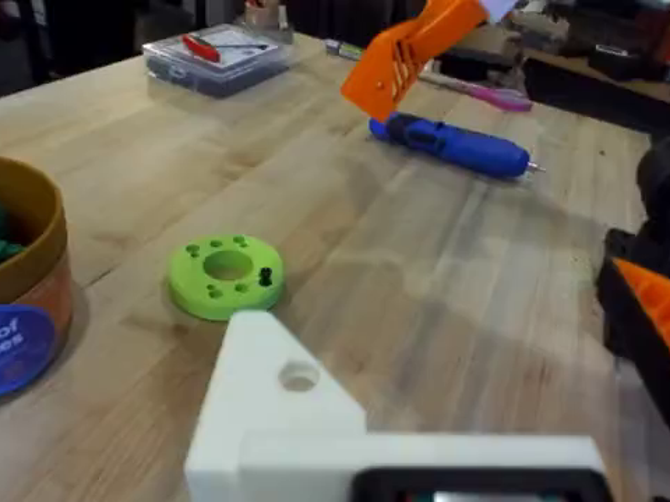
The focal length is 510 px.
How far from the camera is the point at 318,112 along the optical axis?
713 mm

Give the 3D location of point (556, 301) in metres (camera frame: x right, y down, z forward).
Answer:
(0.198, 0.046, 0.445)

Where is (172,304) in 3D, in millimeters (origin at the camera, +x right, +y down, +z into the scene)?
(-121, 40, 386)

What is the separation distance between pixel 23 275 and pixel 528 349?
0.34 metres

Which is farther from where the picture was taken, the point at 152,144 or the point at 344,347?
the point at 152,144

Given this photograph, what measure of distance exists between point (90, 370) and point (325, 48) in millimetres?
786

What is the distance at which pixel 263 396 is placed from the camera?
10.4cm

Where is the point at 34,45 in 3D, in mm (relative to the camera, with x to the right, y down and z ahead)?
(-1390, -954, 2448)

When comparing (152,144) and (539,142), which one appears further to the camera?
(539,142)

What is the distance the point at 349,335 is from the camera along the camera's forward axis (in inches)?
15.06

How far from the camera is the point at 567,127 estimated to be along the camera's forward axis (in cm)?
80.0

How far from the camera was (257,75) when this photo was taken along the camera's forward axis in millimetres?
762

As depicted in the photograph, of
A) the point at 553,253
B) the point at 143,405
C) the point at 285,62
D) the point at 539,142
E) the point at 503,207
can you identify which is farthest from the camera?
the point at 285,62

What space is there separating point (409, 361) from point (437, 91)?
2.011 ft

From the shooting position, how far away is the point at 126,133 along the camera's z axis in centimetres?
58.9

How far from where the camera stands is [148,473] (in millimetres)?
282

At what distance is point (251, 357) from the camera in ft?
0.38

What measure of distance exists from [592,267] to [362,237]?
234mm

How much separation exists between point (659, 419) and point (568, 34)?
1.92 m

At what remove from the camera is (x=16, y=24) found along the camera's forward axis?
305.3 centimetres

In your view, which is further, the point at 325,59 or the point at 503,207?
the point at 325,59

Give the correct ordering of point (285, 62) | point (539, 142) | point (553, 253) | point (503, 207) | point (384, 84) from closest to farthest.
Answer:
point (384, 84)
point (553, 253)
point (503, 207)
point (539, 142)
point (285, 62)
